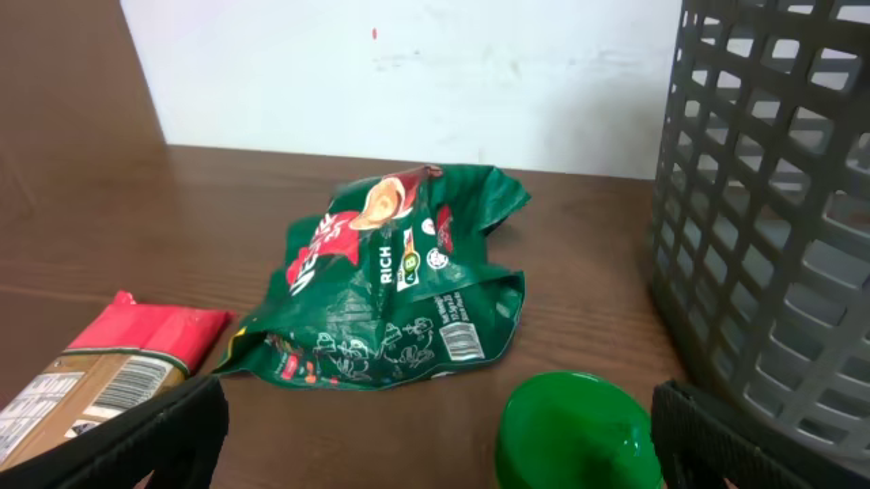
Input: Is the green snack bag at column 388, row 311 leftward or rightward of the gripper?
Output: Left.
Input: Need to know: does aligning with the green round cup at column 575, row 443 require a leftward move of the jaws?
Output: No.
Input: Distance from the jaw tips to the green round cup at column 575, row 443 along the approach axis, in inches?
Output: 2.2 inches.
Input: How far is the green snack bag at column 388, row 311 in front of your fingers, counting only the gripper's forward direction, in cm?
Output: 15.6 centimeters.
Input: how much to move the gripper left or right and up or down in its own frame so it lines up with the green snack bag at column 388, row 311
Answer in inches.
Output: Left 1.2 inches, down 3.3 inches.
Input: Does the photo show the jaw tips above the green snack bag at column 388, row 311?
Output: No.
